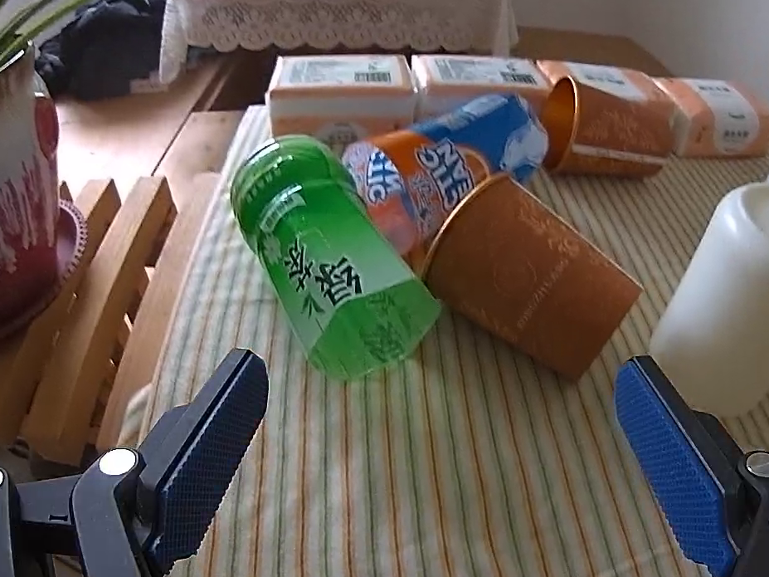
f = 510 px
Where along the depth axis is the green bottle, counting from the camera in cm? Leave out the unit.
19
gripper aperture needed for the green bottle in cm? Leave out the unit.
5
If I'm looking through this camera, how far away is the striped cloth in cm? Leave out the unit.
18
